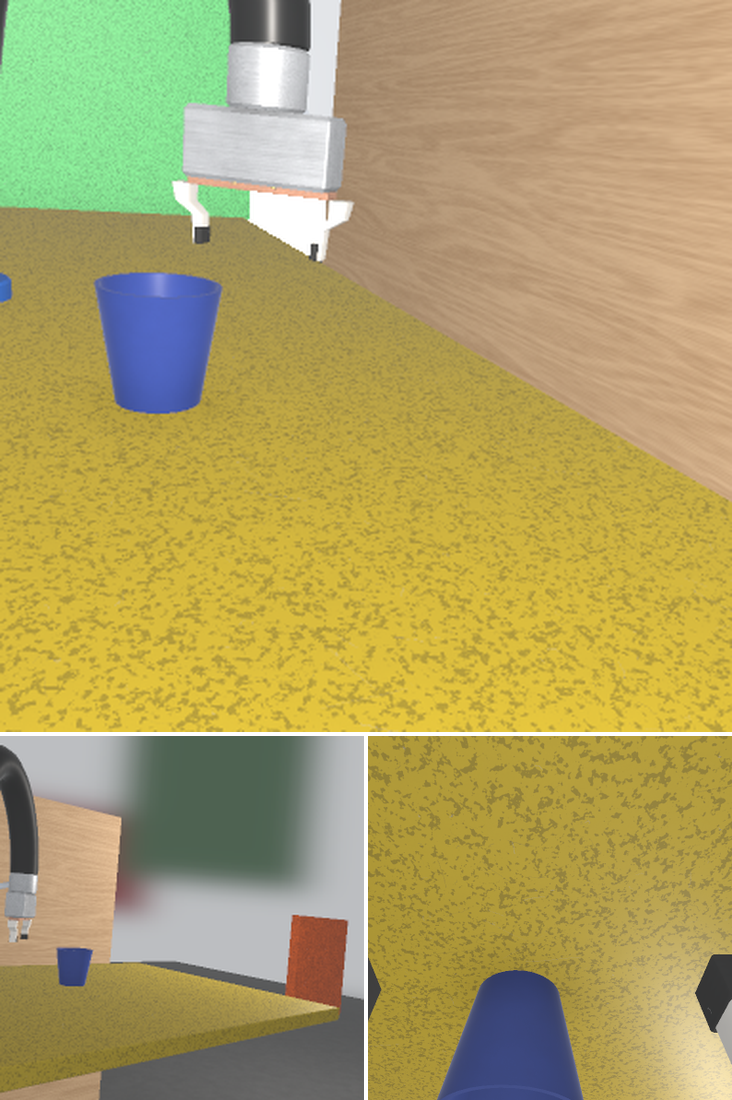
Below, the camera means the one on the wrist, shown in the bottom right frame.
the cup left/right of gripper - Left.
end effector approach offset of the cup - 2.7 cm.
